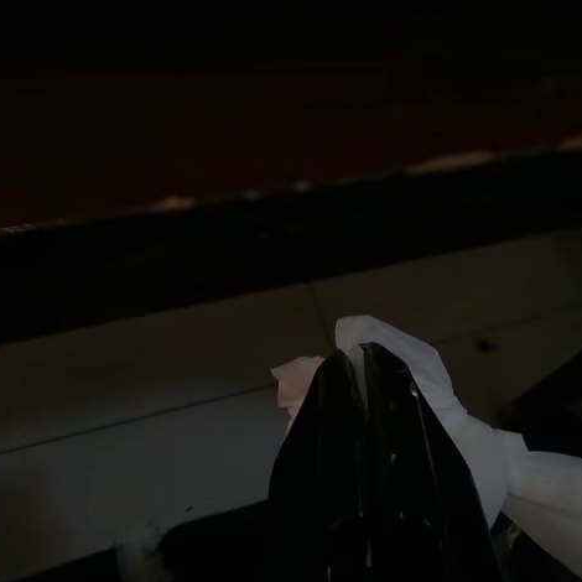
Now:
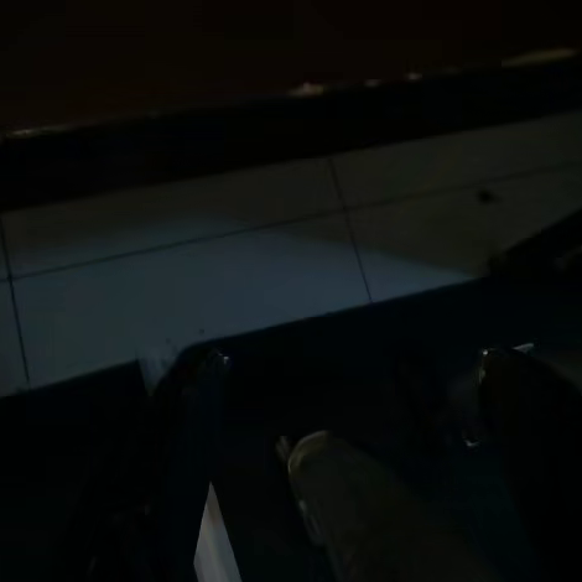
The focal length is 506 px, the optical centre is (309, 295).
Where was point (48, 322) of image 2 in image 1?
[20, 505]
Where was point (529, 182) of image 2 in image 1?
[527, 329]
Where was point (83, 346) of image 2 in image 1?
[55, 531]
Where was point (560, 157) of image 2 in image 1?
[554, 303]
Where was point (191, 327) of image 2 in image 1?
[177, 504]
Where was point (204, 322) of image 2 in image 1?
[192, 497]
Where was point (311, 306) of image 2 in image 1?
hidden
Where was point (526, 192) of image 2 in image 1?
[526, 339]
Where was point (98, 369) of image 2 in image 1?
[69, 560]
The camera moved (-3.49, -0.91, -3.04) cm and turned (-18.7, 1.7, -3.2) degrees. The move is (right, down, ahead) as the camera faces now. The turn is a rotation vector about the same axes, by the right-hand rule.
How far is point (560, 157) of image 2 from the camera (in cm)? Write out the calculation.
In image 1: (554, 303)
Lens distortion: small
Corrected for the turn = (554, 303) rotated by (18.7, -1.7, 3.2) degrees = (550, 148)
Parallax in x = 550 − 560 = -10 px
Pixels from centre = 550 − 309 = 241 px
Depth = (focal length × move right − pixels from centre × move ahead) ÷ parallax = (506 × (-3.49) − 241 × (-3.04)) ÷ (-10) = (-1765.94 − (-732.64)) ÷ (-10) = -1033.3 ÷ (-10) = 103.3 cm
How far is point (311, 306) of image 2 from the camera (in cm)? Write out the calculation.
In image 1: hidden, so can't triangulate
Depth by eye ≈ 85.9 cm
